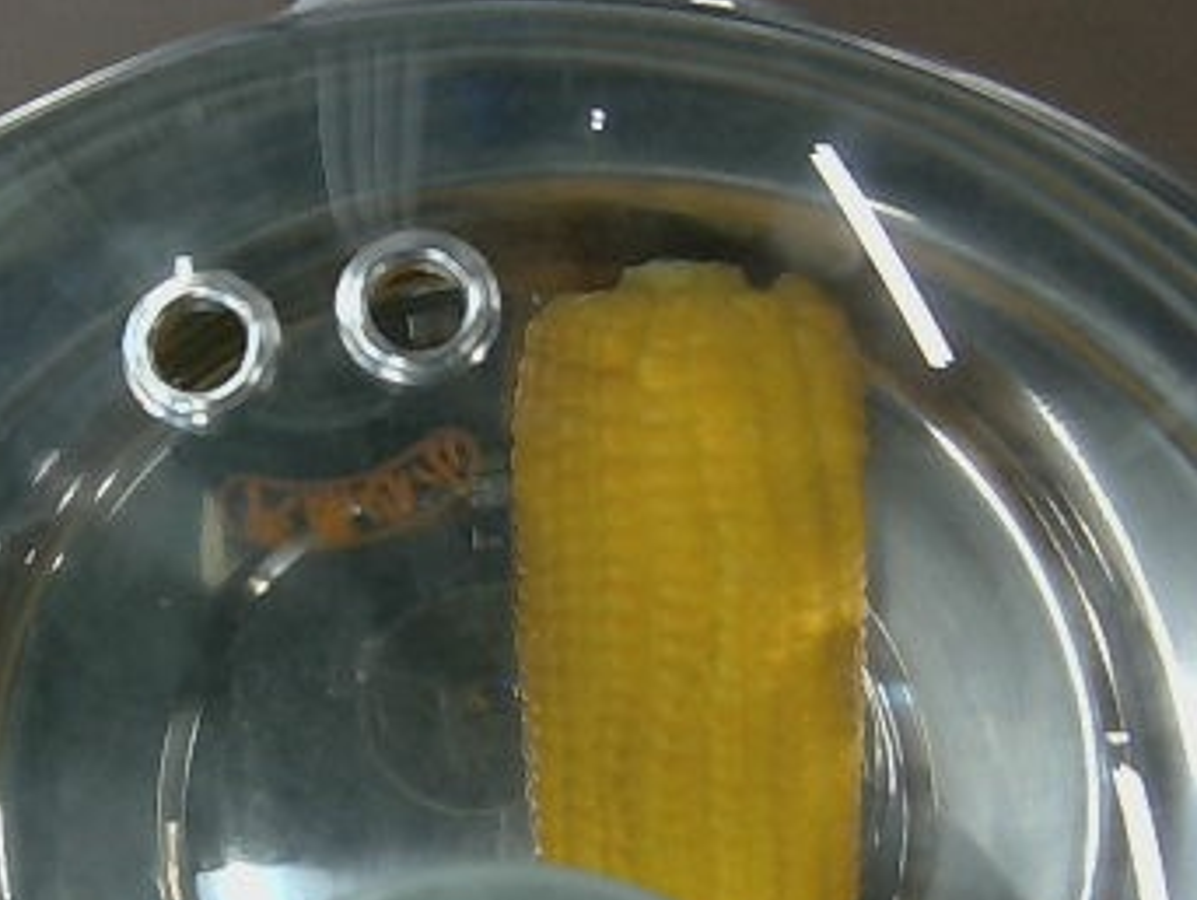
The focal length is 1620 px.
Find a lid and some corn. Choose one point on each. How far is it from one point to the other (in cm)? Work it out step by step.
Lid: pixel (22, 625), depth ≈ 24.4 cm
Corn: pixel (691, 404), depth ≈ 21.8 cm
Gap across the image ≈ 10.1 cm
Depth gap = 24.4 - 21.8 = 2.6 cm
Total distance = √(gap across the image² + depth gap²) = √(10.1² + 2.6²) = 10.4 cm
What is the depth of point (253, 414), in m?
0.240
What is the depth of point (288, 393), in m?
0.238
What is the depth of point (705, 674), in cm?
22.5
